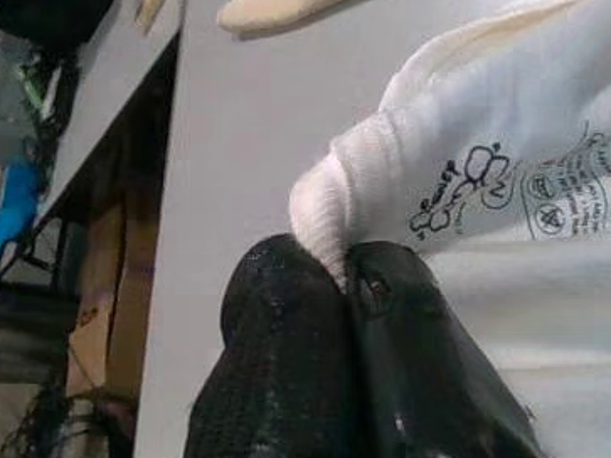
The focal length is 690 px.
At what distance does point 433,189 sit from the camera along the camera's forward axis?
0.108 metres

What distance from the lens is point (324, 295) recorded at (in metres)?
0.077

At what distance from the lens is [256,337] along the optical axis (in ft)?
0.231

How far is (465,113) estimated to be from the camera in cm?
11.3

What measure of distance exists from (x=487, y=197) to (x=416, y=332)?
50 millimetres

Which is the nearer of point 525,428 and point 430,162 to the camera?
point 525,428

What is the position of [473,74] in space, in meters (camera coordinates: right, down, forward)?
(0.029, -0.026, 0.117)

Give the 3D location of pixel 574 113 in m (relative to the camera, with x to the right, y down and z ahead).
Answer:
(0.047, -0.020, 0.119)

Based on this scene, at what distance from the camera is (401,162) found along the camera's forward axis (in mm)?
103

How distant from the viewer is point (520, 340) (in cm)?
10.9

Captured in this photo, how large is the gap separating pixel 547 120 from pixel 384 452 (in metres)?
0.077

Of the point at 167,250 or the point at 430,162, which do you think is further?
the point at 167,250

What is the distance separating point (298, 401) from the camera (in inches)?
2.45

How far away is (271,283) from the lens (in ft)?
0.257

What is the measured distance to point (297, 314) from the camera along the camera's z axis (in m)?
0.073

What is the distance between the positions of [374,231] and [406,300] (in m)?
0.024

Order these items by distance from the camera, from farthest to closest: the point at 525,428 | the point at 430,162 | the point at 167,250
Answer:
the point at 167,250
the point at 430,162
the point at 525,428

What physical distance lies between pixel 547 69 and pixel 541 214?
25 millimetres

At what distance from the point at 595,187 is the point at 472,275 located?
30 mm

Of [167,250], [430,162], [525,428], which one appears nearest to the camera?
[525,428]

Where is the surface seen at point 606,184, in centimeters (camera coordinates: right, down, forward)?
(5.2, -0.8, 11.8)

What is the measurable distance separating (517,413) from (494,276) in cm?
4.5

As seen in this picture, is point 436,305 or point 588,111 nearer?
point 436,305
